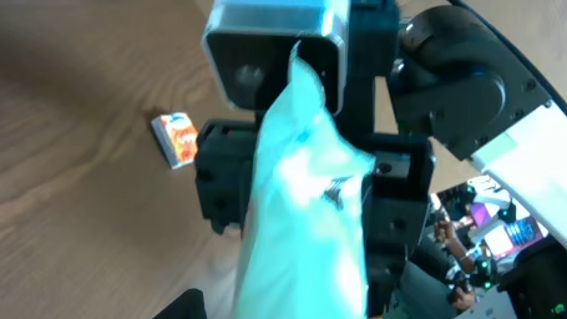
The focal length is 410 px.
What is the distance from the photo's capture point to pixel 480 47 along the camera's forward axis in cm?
20.7

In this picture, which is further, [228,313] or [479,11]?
[479,11]

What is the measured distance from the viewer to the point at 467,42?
0.209 meters

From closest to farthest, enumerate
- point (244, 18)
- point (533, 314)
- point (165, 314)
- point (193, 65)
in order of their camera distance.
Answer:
point (165, 314) → point (244, 18) → point (533, 314) → point (193, 65)

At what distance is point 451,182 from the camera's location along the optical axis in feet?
3.000

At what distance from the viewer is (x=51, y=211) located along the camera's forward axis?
1.293 ft

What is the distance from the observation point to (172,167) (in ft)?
1.894

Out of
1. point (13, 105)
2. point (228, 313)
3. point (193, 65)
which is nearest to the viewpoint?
point (13, 105)

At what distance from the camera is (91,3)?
590mm

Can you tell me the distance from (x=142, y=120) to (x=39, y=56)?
147 mm

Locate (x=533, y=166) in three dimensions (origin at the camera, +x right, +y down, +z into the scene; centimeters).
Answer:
(15.5, 0.4, 24.5)

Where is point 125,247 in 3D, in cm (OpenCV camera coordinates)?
(-17.6, 9.8, 45.0)

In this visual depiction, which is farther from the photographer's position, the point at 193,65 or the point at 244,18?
the point at 193,65

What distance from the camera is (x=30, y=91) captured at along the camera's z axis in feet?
1.426

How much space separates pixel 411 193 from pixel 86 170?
389 mm

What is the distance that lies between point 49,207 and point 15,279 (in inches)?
3.04

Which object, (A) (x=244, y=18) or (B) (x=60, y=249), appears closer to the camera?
(A) (x=244, y=18)

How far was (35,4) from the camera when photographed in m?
0.496

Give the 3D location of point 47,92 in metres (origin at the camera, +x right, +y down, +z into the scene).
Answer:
(-0.261, -0.074, 0.452)

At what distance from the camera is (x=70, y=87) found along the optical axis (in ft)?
1.588

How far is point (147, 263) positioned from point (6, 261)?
5.95 inches

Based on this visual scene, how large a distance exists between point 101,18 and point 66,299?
1.340 feet

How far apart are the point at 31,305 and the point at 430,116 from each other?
0.349 m
